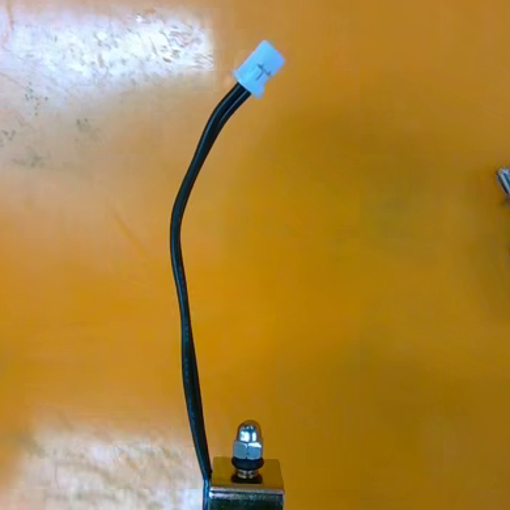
Physically, the white plug is about 13 mm in length.
The distance between the lens and the white plug is 148 mm.
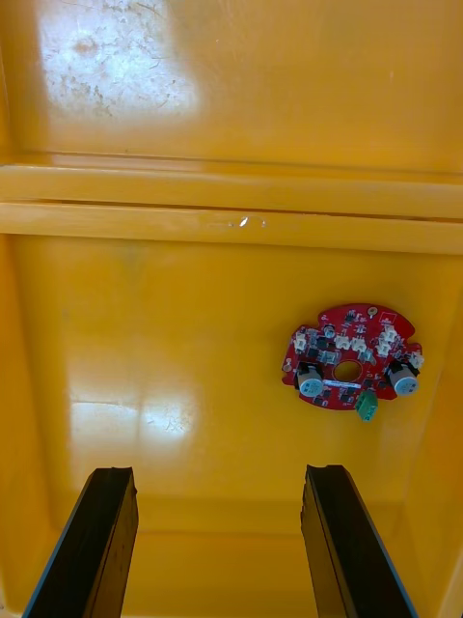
The distance between the lens and the board is 260 mm.
